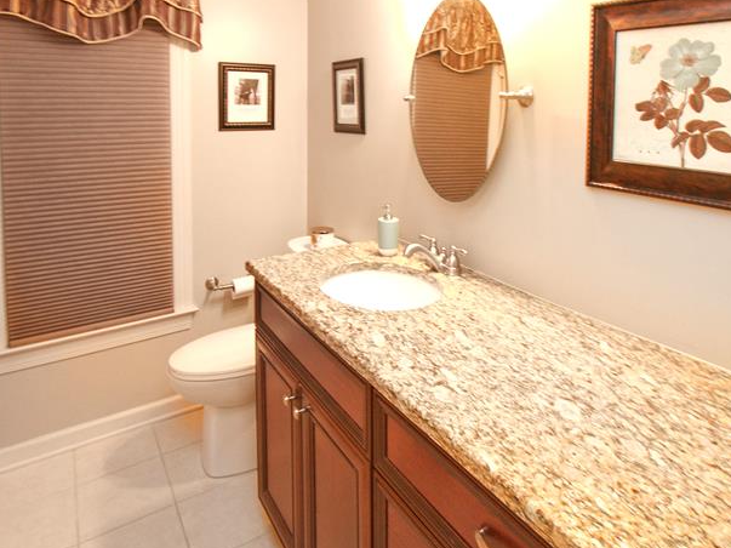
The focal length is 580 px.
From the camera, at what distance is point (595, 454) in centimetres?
89

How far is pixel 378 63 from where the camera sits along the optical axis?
7.34 ft

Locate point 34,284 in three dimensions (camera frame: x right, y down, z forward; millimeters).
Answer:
(-1355, 42, 2353)

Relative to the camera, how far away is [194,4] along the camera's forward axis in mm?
2406

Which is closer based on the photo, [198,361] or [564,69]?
[564,69]

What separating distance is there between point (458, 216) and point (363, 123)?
2.33 feet

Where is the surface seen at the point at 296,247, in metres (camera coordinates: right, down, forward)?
(-0.32, -0.12, 2.71)

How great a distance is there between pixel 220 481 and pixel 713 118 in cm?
212

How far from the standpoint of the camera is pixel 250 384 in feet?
7.50

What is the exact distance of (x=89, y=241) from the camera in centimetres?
244

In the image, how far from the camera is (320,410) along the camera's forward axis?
4.76 feet

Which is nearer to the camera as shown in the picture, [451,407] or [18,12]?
[451,407]

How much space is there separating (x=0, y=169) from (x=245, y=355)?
117cm

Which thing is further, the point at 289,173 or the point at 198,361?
the point at 289,173

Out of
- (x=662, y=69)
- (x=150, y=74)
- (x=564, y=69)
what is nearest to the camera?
(x=662, y=69)

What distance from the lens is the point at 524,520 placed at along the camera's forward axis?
0.80 m

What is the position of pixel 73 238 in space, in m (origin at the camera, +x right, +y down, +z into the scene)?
(-1.22, -0.15, 2.39)

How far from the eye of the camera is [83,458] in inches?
99.0

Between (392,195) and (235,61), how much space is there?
103cm

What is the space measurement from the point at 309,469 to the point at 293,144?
178 cm

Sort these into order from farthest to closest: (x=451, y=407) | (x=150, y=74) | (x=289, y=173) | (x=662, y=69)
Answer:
(x=289, y=173) → (x=150, y=74) → (x=662, y=69) → (x=451, y=407)

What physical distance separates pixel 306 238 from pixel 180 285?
63 centimetres

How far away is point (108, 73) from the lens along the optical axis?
2.34 m
